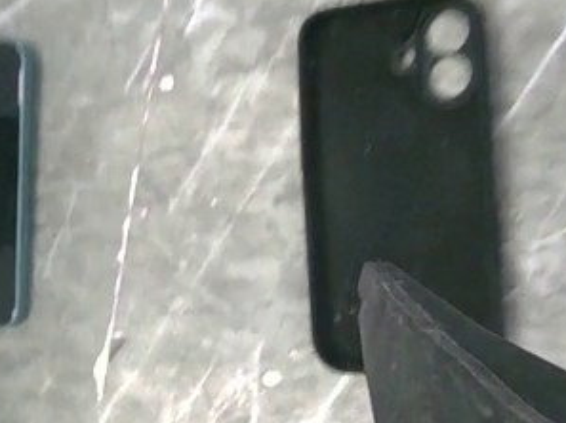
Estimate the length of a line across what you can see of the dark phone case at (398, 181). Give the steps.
Physical size ≈ 7.9 cm
Edge pixels: (303, 187), (497, 175)
Apparent size = √((497 − 303)² + (187 − 175)²) = 194 px
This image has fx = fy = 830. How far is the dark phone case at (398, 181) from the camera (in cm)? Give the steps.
Depth = focal length × physical size / apparent size = 830 × 7.9 / 194 = 33.8 cm
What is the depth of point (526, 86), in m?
0.319
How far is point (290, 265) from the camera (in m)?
0.359
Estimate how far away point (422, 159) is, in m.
0.335
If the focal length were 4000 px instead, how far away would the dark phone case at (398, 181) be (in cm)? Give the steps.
Depth = focal length × physical size / apparent size = 4000 × 7.9 / 194 = 162.9 cm
